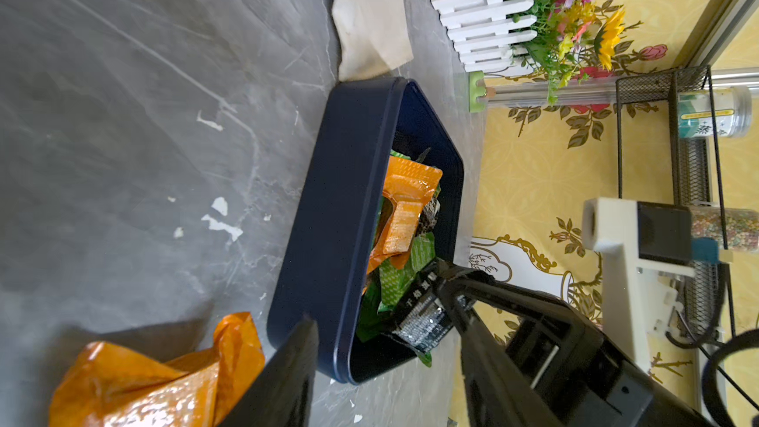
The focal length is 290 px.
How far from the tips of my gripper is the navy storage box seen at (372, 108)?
5.3 in

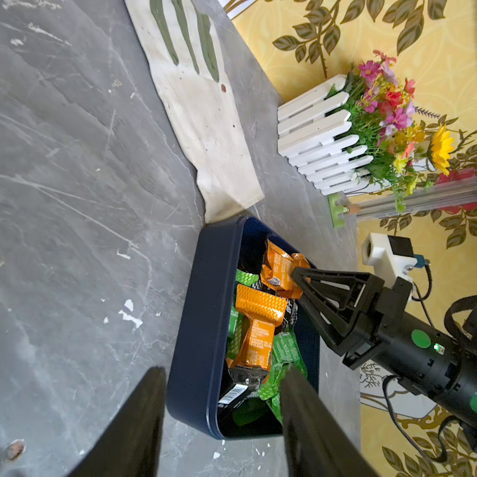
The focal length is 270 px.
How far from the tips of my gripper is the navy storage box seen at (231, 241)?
6.5 in

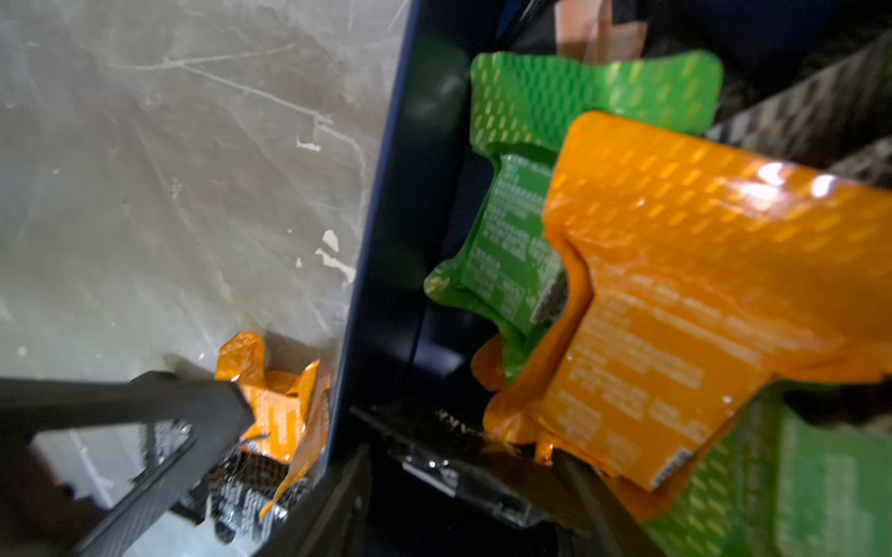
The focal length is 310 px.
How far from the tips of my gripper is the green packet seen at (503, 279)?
2.1 in

